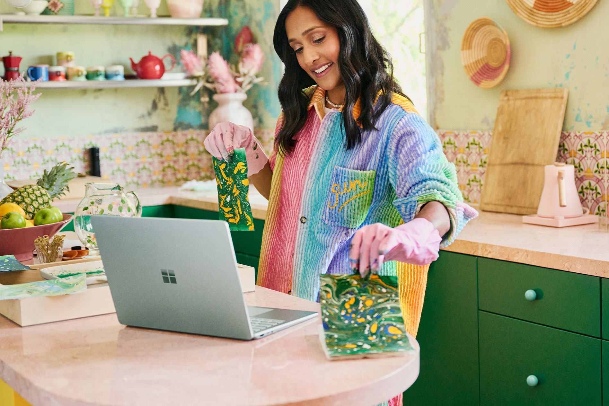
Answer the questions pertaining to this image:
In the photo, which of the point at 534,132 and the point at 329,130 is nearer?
the point at 329,130

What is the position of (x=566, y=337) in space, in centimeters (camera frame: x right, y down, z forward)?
(74, 38, 187)

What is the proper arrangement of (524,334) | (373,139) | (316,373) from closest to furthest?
(316,373) < (373,139) < (524,334)

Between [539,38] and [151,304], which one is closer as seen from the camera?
[151,304]

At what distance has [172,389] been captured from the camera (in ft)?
2.79

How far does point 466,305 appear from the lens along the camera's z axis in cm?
216

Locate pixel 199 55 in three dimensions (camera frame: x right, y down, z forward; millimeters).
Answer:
(-688, -965, 4332)

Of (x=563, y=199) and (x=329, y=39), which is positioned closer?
(x=329, y=39)

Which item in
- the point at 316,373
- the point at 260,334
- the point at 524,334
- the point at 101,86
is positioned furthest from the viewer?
the point at 101,86

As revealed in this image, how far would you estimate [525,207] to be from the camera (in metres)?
2.54

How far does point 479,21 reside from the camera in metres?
2.71

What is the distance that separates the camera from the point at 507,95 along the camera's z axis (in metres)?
2.63

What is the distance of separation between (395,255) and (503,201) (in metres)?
1.64

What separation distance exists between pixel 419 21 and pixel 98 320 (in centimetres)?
246

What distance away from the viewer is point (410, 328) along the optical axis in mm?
1627

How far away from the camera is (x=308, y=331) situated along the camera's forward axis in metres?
1.09

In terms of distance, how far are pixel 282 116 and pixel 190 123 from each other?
2.66 metres

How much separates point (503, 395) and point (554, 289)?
41cm

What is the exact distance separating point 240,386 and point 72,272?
668 millimetres

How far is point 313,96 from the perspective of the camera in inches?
71.2

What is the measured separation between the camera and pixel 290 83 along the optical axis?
1852 mm

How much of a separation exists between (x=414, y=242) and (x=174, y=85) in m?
3.24

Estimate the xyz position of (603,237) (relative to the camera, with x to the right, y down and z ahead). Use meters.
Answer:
(0.93, 0.11, 2.06)
